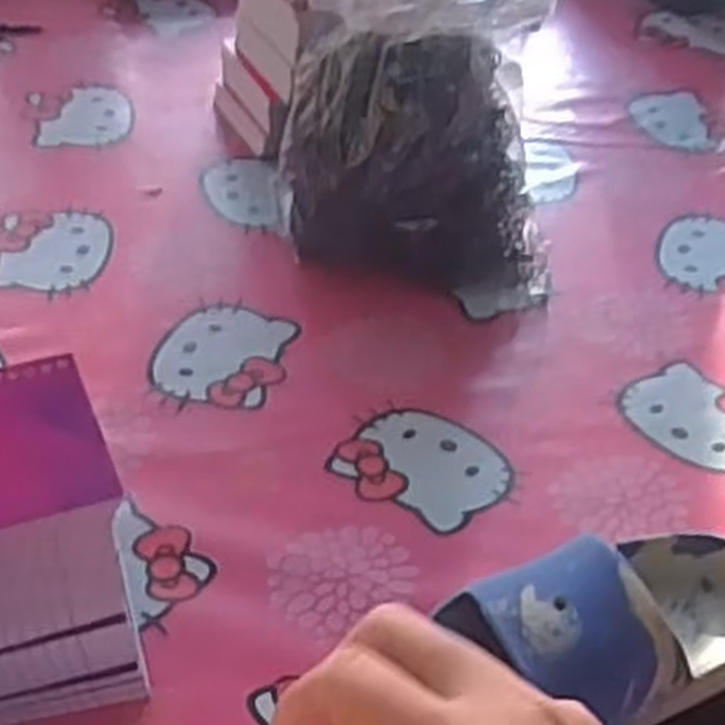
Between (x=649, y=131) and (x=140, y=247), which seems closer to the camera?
(x=140, y=247)

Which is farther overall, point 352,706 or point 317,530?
point 317,530

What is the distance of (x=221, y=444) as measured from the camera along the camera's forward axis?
0.564 m

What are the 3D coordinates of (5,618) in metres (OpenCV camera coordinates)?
(-0.132, 0.095, 0.405)

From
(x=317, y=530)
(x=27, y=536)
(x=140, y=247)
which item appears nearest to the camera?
(x=27, y=536)

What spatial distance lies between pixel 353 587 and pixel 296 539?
0.037 metres

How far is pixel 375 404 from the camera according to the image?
592 millimetres

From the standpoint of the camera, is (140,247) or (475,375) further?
(140,247)

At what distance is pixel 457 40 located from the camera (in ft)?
1.940

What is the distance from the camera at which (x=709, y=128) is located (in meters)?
0.830

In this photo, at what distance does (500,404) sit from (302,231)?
157 millimetres

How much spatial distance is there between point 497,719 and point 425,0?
416mm

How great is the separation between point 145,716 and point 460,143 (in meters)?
0.348

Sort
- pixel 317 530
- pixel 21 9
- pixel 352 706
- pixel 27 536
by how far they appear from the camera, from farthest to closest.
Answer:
1. pixel 21 9
2. pixel 317 530
3. pixel 27 536
4. pixel 352 706

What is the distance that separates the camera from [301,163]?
2.123 ft

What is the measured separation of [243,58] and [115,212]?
0.139 metres

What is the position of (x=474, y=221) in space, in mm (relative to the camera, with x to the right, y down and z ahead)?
(64, -80, 661)

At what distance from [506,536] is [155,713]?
0.184 meters

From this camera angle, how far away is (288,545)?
516mm

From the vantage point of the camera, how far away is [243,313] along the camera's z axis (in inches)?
25.24

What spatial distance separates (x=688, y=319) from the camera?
0.667 metres

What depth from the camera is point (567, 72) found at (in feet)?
2.857

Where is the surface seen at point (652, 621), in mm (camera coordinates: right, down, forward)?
(112, 100, 427)
